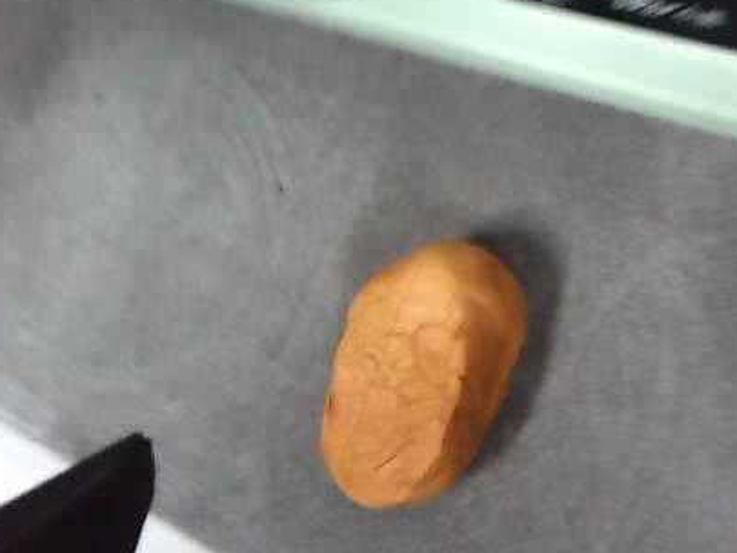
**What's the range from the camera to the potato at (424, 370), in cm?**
25.1 cm

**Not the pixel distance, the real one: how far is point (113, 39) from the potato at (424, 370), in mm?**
234 mm

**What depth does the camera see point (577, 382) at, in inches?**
10.7 in

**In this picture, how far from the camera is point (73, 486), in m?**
0.109 m

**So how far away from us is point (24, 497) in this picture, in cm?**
10.7 cm

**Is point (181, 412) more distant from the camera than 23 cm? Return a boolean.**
true

